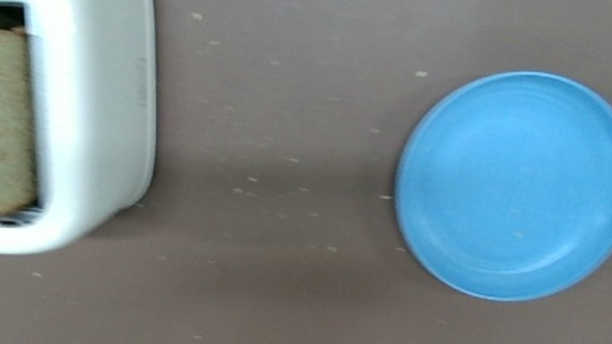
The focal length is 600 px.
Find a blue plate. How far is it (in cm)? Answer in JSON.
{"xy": [517, 173], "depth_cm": 51.2}
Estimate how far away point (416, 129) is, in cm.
49.4
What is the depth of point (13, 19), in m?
0.375
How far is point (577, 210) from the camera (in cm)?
51.5
